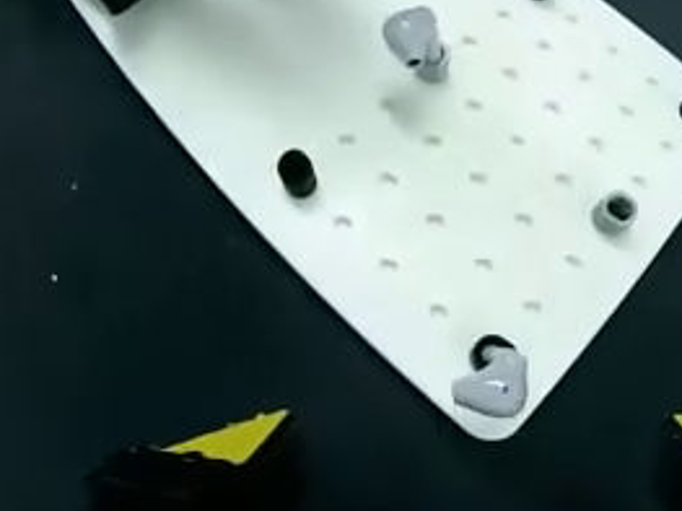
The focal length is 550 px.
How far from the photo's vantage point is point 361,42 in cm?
18.8

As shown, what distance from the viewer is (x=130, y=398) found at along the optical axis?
171 millimetres

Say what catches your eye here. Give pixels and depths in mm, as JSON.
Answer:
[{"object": "lavender earbud", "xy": [488, 385], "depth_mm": 121}]

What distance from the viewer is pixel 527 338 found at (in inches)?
6.07

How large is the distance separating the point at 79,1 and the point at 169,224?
124 mm

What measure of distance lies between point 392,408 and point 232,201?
0.085m

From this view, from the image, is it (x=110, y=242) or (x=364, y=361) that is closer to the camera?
(x=364, y=361)

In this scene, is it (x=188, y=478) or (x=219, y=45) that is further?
(x=219, y=45)

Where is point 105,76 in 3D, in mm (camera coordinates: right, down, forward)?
(-102, -70, 205)

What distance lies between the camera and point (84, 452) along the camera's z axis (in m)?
0.167

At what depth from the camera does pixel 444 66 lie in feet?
0.574

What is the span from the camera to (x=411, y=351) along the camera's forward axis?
0.157 m

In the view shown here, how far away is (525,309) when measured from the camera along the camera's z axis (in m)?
0.157

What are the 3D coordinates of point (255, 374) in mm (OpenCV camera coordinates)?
(-28, 37, 168)

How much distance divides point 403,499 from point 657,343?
9.5 cm

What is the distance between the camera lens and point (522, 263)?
0.527 feet

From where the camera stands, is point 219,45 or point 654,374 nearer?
point 654,374

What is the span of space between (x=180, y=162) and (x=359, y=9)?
87mm
